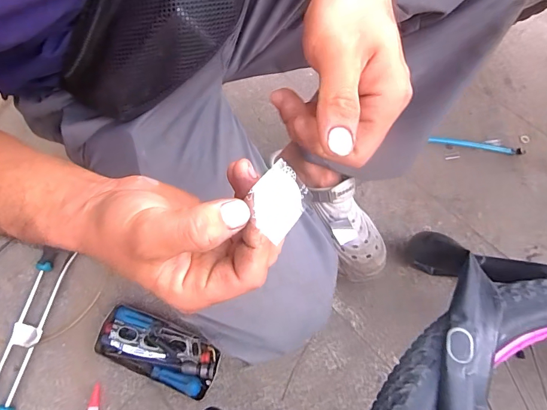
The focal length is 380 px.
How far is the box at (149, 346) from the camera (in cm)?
60.8
